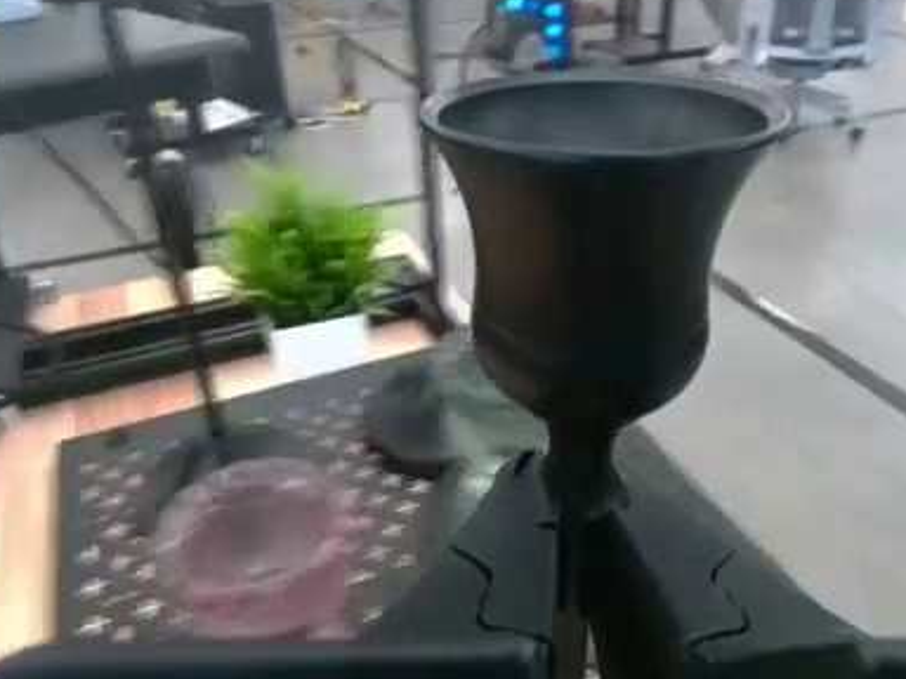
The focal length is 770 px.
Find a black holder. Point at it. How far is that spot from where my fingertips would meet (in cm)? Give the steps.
Where the fingertips would meet: pixel (571, 484), depth ≈ 10.9 cm
Black holder: pixel (602, 246), depth ≈ 7.6 cm
Ahead = object depth − fingertip depth = 7.6 − 10.9 = -3.3 cm
Right of the fingertips ≈ 0.0 cm
Down from the fingertips ≈ -2.9 cm
Distance = √(ahead² + right² + down²) = √((-3.3)² + 0.0² + (-2.9)²) = 4.4 cm
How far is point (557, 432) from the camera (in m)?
0.090
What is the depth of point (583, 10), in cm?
468.3
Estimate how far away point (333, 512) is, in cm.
15.5
